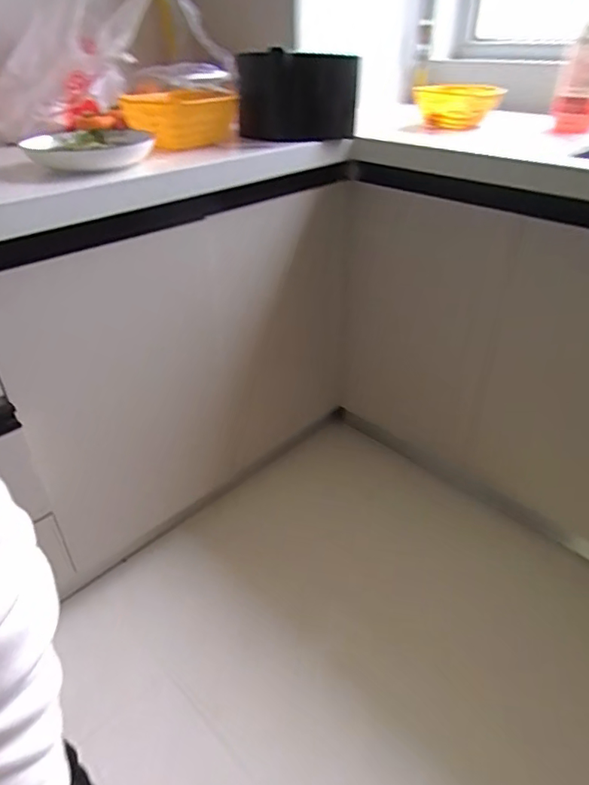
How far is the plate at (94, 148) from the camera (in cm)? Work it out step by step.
Endpoints: (17, 145), (153, 139)
True span ≈ 22.2 cm
Span in pixels = sqrt((153 - 17)^2 + (145 - 139)^2) = 136 px
Focal length ≈ 520 px
Depth = focal length * true span / span in pixels = 520 * 22.2 / 136 = 84.9 cm
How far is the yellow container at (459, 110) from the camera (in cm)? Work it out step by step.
Endpoints: (412, 91), (506, 91)
True span ≈ 21.4 cm
Span in pixels = 506 - 412 = 94 px
Depth = focal length * true span / span in pixels = 520 * 21.4 / 94 = 118.4 cm
